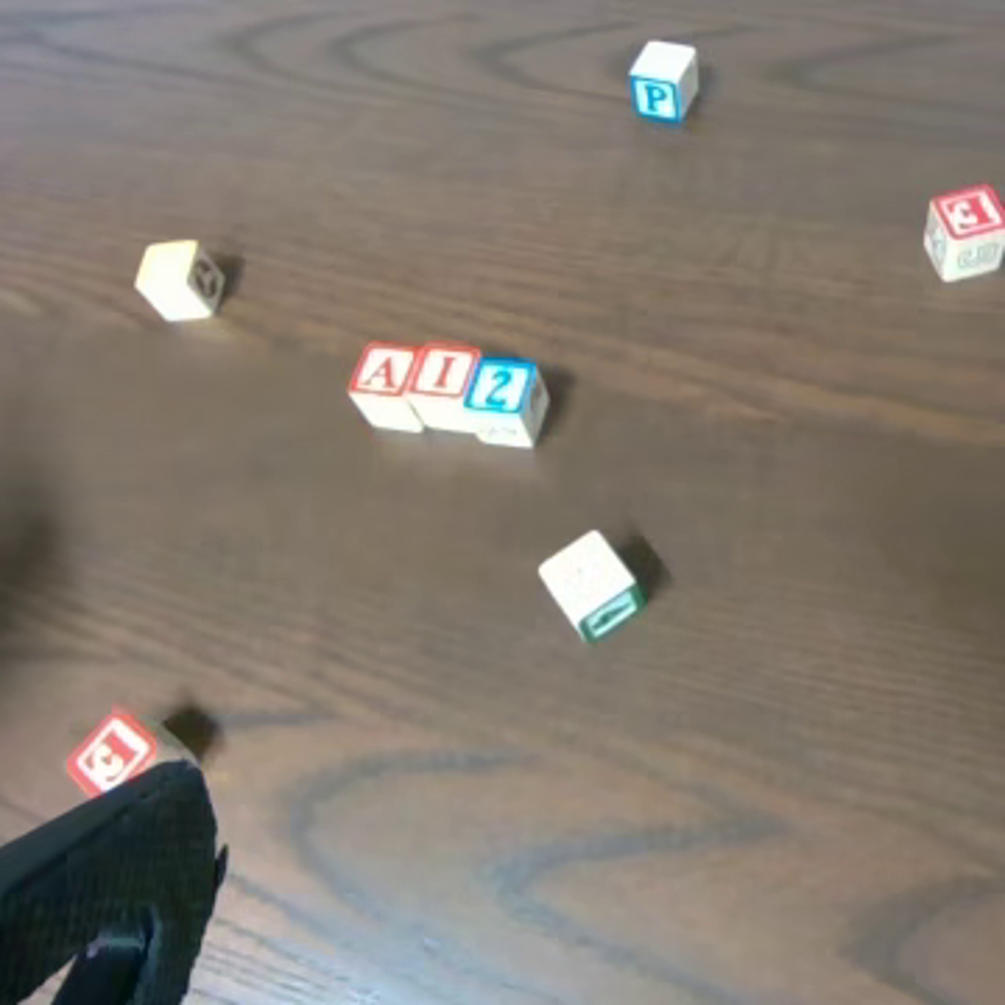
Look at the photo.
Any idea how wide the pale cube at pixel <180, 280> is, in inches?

2 in

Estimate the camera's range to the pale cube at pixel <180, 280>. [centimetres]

49 cm

